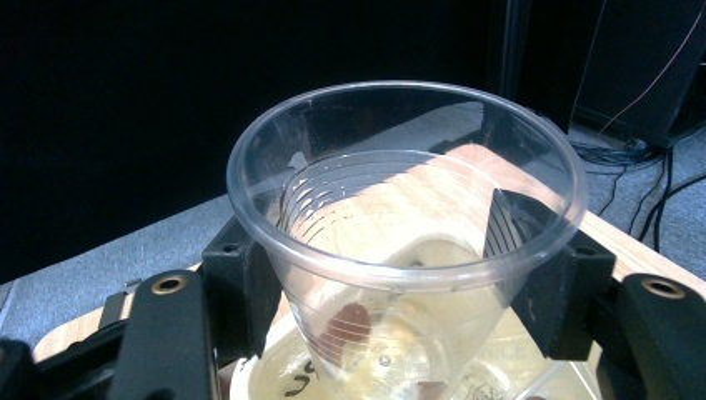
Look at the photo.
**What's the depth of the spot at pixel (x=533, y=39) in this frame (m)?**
It's roughly 1.194 m from the lens.

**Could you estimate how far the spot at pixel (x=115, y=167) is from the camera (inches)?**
That's 41.4 in.

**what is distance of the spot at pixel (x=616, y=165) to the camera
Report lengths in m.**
Maybe 1.293 m.

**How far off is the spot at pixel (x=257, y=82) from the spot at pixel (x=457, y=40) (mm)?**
My estimate is 718 mm.

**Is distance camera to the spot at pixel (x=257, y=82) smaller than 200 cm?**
yes

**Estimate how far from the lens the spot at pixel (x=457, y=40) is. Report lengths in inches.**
About 50.4 in from the camera.

